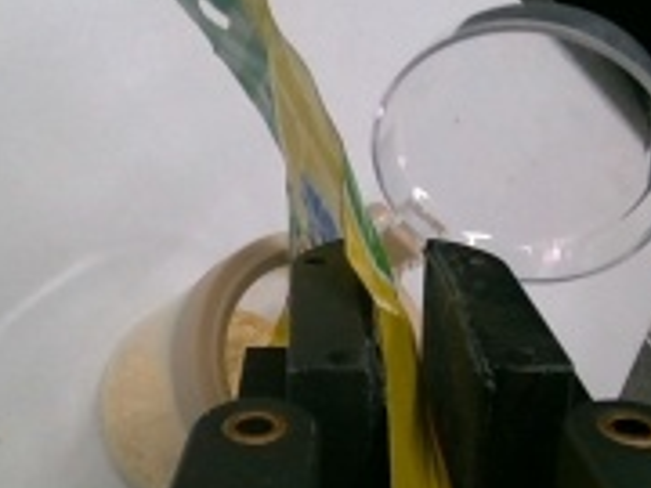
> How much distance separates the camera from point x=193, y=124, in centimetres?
~33cm
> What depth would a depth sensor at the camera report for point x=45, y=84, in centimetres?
~31cm
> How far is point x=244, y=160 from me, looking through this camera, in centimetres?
~34cm
